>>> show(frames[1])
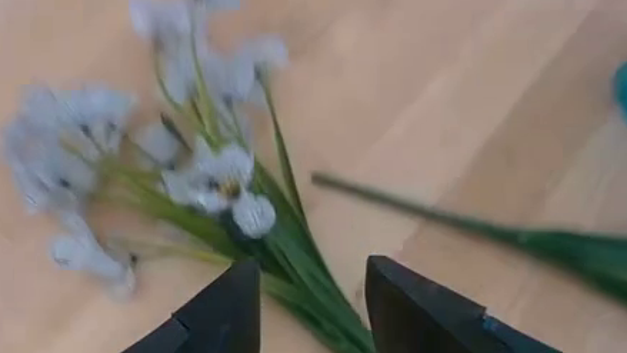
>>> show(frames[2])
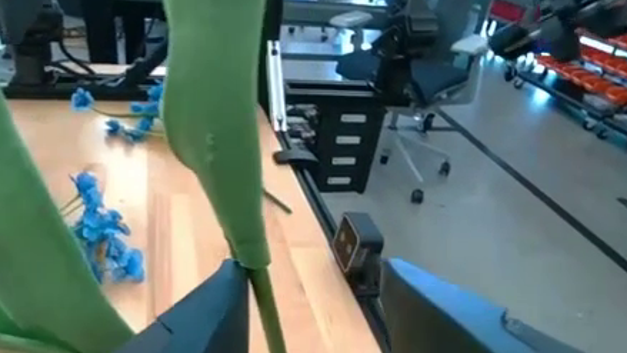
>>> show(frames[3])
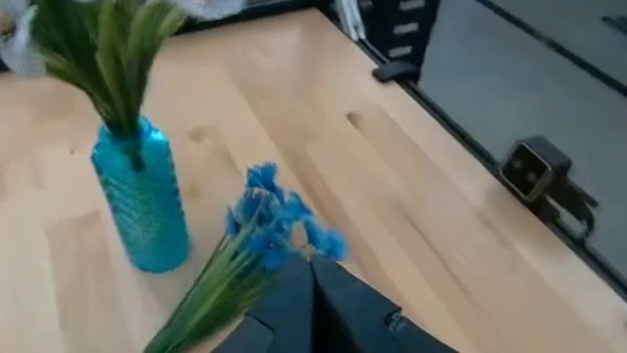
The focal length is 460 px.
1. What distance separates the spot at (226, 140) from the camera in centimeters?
Approximately 51.5 cm.
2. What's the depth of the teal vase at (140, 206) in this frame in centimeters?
Approximately 33.4 cm.
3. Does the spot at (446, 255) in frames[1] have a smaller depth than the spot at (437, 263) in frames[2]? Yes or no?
Yes.
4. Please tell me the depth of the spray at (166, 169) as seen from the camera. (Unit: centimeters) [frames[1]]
Approximately 21.8 cm.
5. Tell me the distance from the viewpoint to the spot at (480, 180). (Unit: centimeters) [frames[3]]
Approximately 49.4 cm.
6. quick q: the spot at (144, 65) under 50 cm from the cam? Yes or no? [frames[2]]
No.
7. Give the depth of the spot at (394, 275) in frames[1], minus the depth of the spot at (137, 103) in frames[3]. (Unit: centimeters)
-18.8 cm.
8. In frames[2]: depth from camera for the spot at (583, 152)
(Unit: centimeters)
Approximately 364.9 cm.
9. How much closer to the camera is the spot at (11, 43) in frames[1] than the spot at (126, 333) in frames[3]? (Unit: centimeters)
11.2 cm.
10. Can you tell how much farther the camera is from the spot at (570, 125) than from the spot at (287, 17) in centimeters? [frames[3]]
Approximately 148.7 cm.
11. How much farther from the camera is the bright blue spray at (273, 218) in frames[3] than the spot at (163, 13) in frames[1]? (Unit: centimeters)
20.1 cm.
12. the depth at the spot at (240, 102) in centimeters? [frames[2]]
Approximately 9.0 cm.
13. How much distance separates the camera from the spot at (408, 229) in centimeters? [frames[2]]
Approximately 235.2 cm.
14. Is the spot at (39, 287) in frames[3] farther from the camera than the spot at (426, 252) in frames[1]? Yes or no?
Yes.
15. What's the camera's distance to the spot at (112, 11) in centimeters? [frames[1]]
Approximately 24.9 cm.
